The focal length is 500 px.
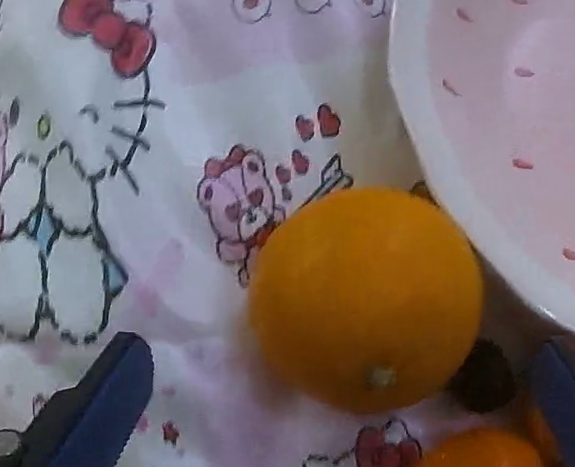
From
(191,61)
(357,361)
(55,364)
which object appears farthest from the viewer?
(191,61)

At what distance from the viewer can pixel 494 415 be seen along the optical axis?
0.477ft

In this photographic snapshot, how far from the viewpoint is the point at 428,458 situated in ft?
0.44

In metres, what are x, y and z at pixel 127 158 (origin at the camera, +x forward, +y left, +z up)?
(0.155, 0.052, 0.024)

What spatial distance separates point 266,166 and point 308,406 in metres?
0.08

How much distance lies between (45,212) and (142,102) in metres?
0.05

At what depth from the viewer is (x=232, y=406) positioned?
14.7 centimetres

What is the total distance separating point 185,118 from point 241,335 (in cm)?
7.3

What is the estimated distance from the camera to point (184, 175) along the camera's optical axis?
0.16 metres

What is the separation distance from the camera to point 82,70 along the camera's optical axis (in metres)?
0.15

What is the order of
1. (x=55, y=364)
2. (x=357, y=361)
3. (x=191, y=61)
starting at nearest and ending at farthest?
1. (x=357, y=361)
2. (x=55, y=364)
3. (x=191, y=61)

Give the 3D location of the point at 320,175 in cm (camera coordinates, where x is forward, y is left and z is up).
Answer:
(15.5, -1.0, 1.8)

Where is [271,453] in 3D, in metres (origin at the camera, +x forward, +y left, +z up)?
(0.146, 0.006, -0.070)

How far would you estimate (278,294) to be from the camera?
12.2 centimetres

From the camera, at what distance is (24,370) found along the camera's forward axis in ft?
0.47

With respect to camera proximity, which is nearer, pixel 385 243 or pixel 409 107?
pixel 385 243

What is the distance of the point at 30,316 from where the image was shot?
0.467 feet

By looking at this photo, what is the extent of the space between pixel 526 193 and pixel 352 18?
0.09m

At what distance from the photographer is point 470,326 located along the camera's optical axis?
0.12m

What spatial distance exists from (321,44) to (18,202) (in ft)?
0.38

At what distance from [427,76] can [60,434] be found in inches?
5.70

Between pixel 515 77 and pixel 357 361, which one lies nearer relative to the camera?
pixel 357 361

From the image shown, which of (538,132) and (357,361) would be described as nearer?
(357,361)
